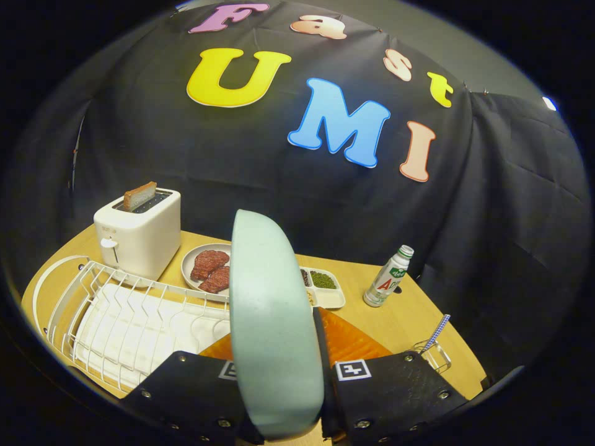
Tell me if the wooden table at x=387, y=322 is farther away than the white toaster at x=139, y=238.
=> Yes
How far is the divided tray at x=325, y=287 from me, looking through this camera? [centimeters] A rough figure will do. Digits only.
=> 47
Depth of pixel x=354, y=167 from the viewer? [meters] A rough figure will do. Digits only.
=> 0.67
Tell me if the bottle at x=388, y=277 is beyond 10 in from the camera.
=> Yes
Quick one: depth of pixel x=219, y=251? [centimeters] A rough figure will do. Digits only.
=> 47
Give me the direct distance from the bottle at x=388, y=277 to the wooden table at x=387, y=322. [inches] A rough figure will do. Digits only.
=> 5
